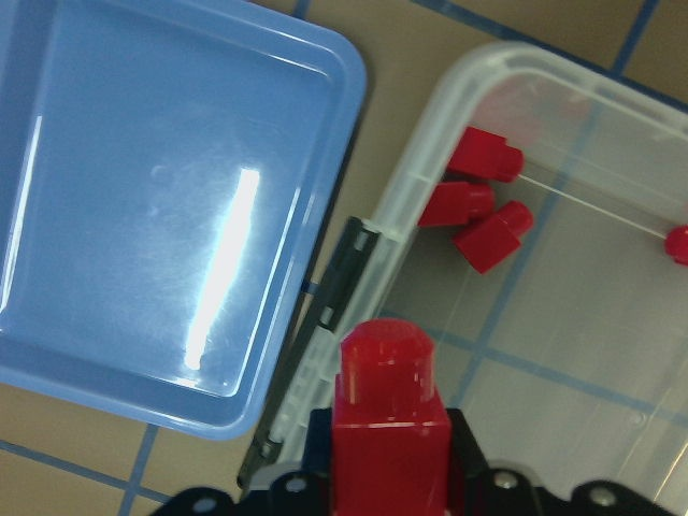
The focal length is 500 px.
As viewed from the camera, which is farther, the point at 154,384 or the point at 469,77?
the point at 154,384

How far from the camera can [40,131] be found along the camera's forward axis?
1.276 ft

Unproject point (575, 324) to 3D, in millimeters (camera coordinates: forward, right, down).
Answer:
(415, 190, 53)

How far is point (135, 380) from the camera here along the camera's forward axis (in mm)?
427

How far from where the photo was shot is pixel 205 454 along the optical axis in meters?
0.448

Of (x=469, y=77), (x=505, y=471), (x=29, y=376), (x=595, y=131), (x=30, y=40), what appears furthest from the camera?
(x=29, y=376)

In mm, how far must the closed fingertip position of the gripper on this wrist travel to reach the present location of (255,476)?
57

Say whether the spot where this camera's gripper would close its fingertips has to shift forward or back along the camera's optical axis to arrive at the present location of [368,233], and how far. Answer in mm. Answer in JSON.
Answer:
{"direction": "forward", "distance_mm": 78}

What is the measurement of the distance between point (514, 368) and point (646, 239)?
14.8 centimetres

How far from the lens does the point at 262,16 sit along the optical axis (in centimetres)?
34.7

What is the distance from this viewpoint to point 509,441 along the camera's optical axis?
0.438m

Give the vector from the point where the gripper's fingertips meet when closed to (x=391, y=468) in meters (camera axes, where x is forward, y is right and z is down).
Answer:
(-0.033, -0.001, -0.004)

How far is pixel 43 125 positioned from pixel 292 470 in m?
0.384

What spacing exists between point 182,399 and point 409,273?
21.9 cm

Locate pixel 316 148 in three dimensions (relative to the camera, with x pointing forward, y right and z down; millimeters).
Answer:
(384, -23, -86)

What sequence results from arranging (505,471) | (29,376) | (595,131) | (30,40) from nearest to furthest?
(505,471), (595,131), (30,40), (29,376)

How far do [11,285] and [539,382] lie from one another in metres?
0.452

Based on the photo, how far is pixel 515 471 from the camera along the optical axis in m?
0.114

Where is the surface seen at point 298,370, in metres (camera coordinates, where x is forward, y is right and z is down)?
(0.262, -0.026, 0.058)

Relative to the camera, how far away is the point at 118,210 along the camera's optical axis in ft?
1.313

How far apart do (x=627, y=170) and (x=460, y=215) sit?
0.109m

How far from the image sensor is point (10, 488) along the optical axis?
0.458 metres

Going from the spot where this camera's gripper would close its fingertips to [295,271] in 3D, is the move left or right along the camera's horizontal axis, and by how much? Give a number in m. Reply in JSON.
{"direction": "left", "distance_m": 0.053}

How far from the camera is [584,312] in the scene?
1.355 feet

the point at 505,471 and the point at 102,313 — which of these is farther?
the point at 102,313

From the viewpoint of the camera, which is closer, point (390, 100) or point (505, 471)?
point (505, 471)

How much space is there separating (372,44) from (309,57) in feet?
0.164
